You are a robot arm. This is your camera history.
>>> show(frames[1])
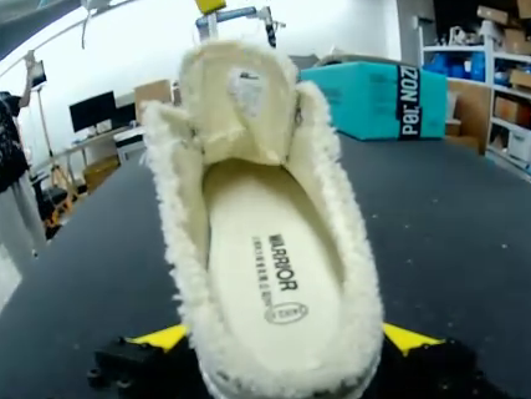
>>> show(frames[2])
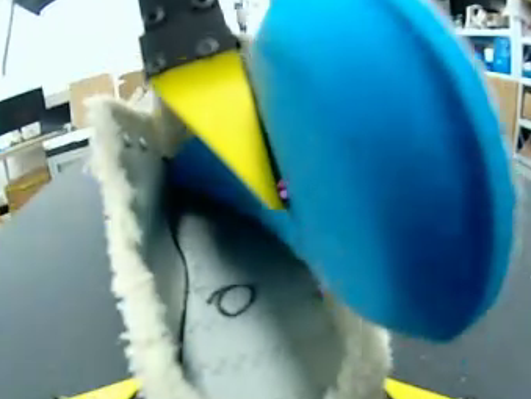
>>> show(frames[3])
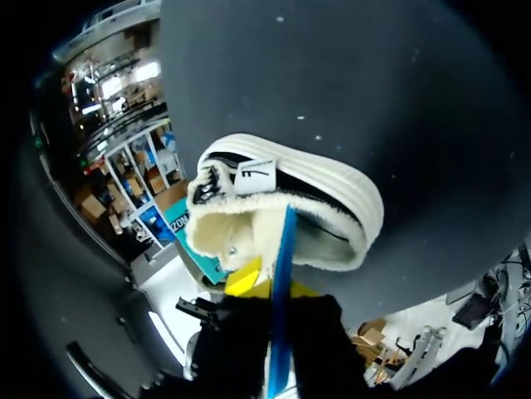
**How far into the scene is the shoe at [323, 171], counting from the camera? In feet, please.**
~0.4 ft

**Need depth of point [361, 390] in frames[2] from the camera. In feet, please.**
~0.2 ft

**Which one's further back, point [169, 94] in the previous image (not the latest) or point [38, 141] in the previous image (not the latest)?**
Point [38, 141] in the previous image (not the latest)

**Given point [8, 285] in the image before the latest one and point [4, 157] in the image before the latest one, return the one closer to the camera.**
Point [8, 285] in the image before the latest one

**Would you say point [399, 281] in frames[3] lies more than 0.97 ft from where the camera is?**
No

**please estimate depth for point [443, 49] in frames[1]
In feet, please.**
~7.7 ft

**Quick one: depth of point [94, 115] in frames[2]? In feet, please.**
~0.4 ft

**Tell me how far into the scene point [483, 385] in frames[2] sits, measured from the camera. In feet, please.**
~0.3 ft

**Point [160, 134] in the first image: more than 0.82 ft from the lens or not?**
No

